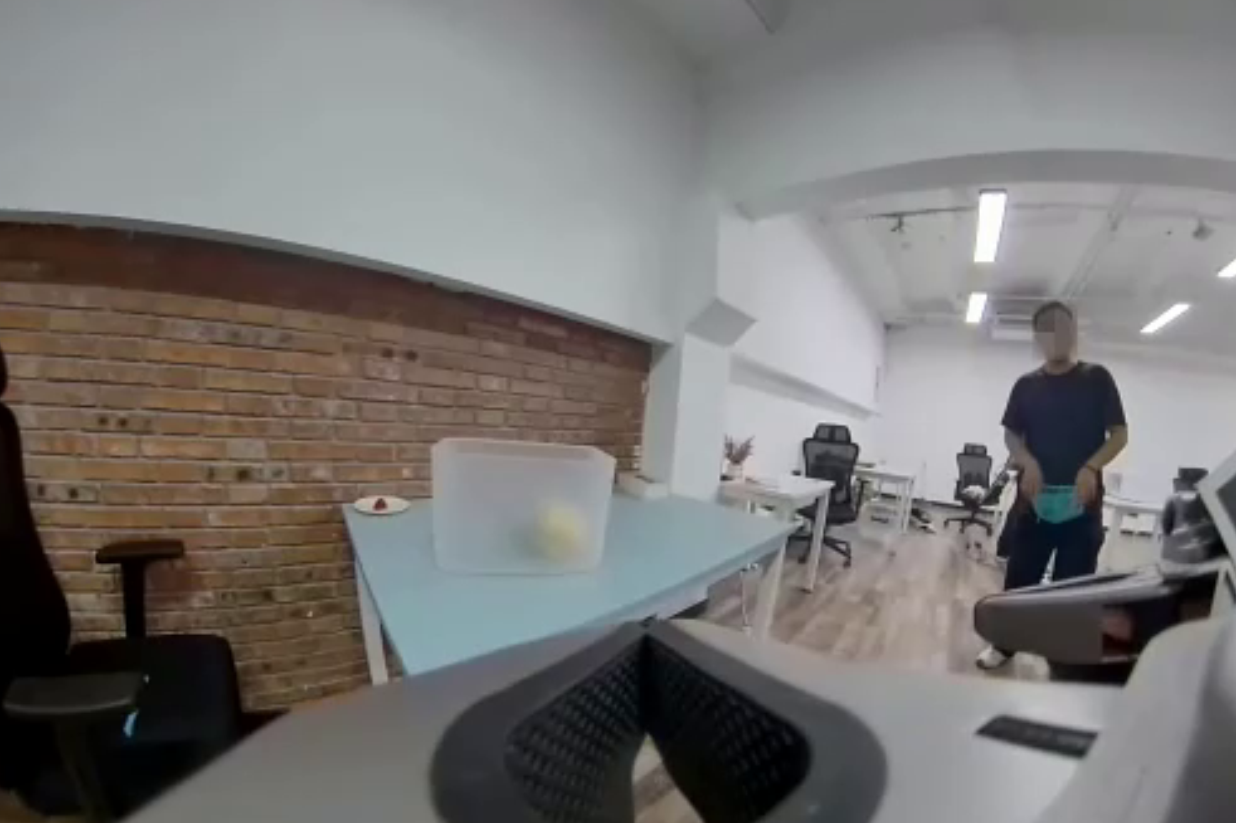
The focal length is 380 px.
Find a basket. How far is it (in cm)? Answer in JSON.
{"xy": [522, 504], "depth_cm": 65.9}
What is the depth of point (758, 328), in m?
2.155
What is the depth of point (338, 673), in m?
0.910
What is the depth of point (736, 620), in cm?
191.5
